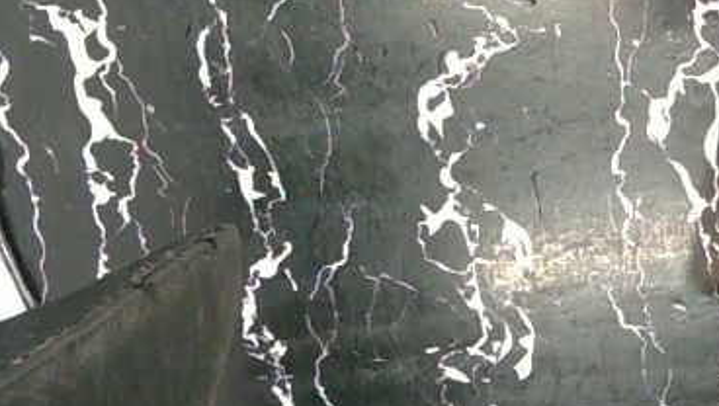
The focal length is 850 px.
> Using depth, how far is the spot at pixel (526,12) from the spot at pixel (675,12)?
Roughly 0.070 m.
> distance the spot at pixel (489,332) and the spot at pixel (403,18)
Roughly 0.153 m.
> What's the depth of the spot at pixel (403,18) in this frame?
Roughly 0.383 m.
> Say the depth of the spot at pixel (489,332).
Roughly 0.404 m.
